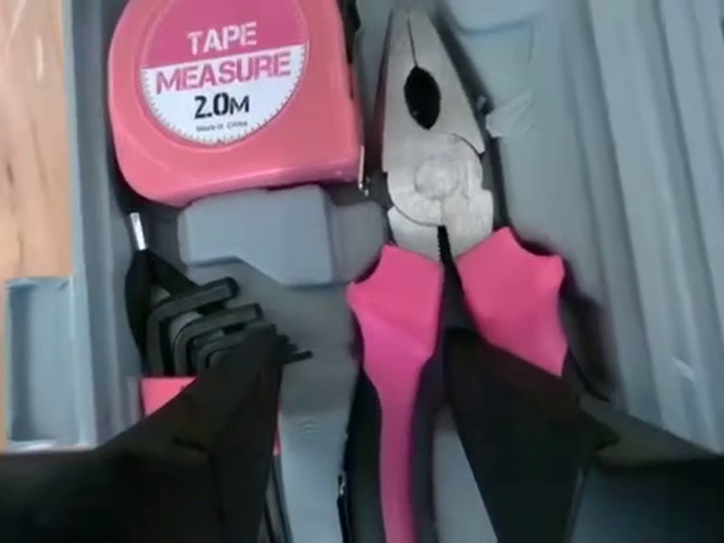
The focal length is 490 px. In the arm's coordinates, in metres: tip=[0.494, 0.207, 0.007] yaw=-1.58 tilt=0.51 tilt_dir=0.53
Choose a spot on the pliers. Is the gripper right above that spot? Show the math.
Pliers: pixel (454, 302)
Where the gripper would land: (373, 354)
Error right in the picture: about 0.018 m
Error up in the picture: about 0.012 m
Picture right, in the arm's axes = (cos(yaw), sin(yaw)) = (cos(-1.58), sin(-1.58)) = (-0.009, -1.000)
Picture up, in the arm's axes = (-sin(yaw), cos(yaw)) = (1.000, -0.009)
Move = error right * picture right + error up * picture up = 0.018 * (-0.009, -1.000) + 0.012 * (1.000, -0.009) = (0.012, -0.018) m
Goal = tip + move = (0.494, 0.207) + (0.012, -0.018) = (0.506, 0.189) m
Length of the move = sqrt(0.012^2 + (-0.018)^2) = 0.022 m
Lined up (within 0.02 m)? 0.022 >= 0.02, so no
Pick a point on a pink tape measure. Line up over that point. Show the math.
Pink tape measure: pixel (233, 104)
Where the gripper would land: (373, 354)
Error right in the picture: about -0.027 m
Error up in the picture: about 0.054 m
Picture right, in the arm's axes = (cos(yaw), sin(yaw)) = (cos(-1.58), sin(-1.58)) = (-0.009, -1.000)
Picture up, in the arm's axes = (-sin(yaw), cos(yaw)) = (1.000, -0.009)
Move = error right * picture right + error up * picture up = -0.027 * (-0.009, -1.000) + 0.054 * (1.000, -0.009) = (0.054, 0.027) m
Goal = tip + move = (0.494, 0.207) + (0.054, 0.027) = (0.548, 0.234) m
Length of the move = sqrt(0.054^2 + 0.027^2) = 0.060 m
Lined up already (within 0.02 m)? 0.060 >= 0.02, so no
